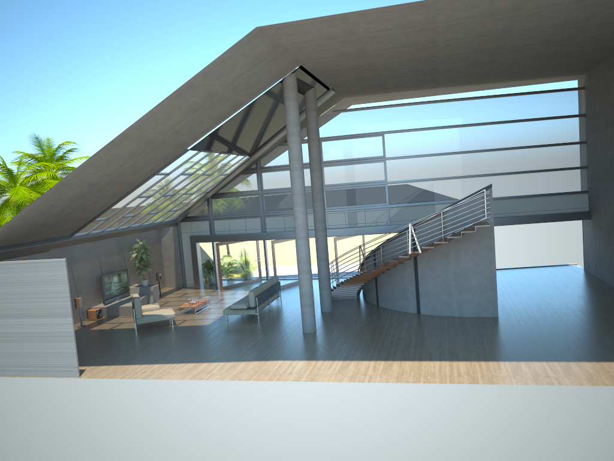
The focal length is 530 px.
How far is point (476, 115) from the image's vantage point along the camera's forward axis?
19438 mm

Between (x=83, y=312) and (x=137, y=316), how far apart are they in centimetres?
332

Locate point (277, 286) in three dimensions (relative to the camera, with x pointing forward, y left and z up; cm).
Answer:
(1837, 100, -192)

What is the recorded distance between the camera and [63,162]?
83.2 feet

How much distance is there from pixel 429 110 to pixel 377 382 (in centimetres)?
1209

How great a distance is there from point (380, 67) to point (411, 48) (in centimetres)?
193

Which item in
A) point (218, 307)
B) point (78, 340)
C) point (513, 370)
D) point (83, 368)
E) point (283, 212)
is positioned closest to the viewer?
point (513, 370)

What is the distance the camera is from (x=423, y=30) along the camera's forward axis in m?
11.6

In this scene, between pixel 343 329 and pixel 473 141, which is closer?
pixel 343 329

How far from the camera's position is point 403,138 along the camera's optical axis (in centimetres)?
1970

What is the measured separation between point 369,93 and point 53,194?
11.5 metres

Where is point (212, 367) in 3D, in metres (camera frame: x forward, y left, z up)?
(12.24, 2.17, -3.14)

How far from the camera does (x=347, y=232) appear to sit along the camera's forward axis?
20098mm

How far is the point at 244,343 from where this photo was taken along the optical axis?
14.0 metres

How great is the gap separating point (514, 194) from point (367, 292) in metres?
6.83

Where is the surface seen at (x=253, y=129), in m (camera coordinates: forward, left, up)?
(16.69, 1.67, 3.15)

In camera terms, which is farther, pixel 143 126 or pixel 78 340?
pixel 78 340

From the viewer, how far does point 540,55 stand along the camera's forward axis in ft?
49.4

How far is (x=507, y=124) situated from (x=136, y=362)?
14.9 m

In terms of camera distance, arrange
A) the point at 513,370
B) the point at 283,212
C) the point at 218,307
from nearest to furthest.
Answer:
the point at 513,370 → the point at 218,307 → the point at 283,212

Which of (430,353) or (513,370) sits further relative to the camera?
(430,353)

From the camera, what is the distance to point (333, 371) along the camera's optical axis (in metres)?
11.3

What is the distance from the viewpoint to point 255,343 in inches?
547
